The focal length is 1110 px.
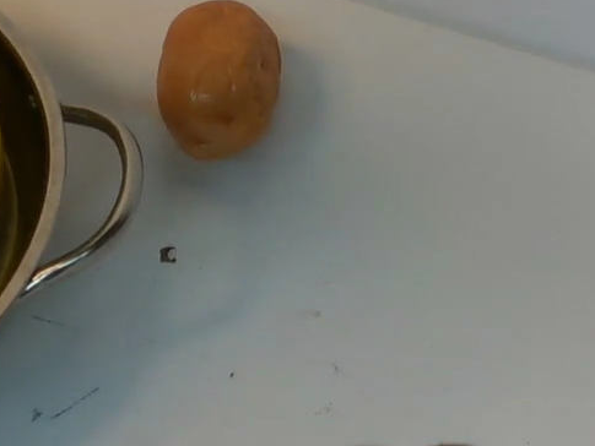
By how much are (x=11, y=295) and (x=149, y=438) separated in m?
0.095

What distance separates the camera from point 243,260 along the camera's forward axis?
1.832ft

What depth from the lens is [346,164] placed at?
1.955 ft

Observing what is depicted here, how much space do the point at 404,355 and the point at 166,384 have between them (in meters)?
0.114

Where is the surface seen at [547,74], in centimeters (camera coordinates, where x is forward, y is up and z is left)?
(64.3, 8.7, -14.6)

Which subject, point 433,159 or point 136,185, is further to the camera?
point 433,159

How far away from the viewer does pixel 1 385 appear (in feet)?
1.678

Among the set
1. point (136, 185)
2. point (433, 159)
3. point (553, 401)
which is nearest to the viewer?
point (136, 185)

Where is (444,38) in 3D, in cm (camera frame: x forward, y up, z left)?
(65.2, 10.9, -8.7)

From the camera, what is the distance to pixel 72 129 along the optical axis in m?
0.593

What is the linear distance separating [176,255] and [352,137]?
0.120 metres

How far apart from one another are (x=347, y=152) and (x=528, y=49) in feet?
0.459

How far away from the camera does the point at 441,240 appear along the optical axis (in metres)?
0.573

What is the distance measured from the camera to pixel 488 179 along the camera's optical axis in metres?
0.598

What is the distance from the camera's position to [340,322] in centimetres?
54.3

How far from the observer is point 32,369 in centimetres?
51.7

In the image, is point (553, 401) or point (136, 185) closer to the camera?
point (136, 185)

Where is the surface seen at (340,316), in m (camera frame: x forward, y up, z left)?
(0.545, -0.046, -0.021)

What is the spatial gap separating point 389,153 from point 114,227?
187 millimetres

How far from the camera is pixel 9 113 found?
514 mm

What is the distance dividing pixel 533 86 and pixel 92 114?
26.4 centimetres

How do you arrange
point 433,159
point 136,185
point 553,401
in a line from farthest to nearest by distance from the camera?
point 433,159
point 553,401
point 136,185
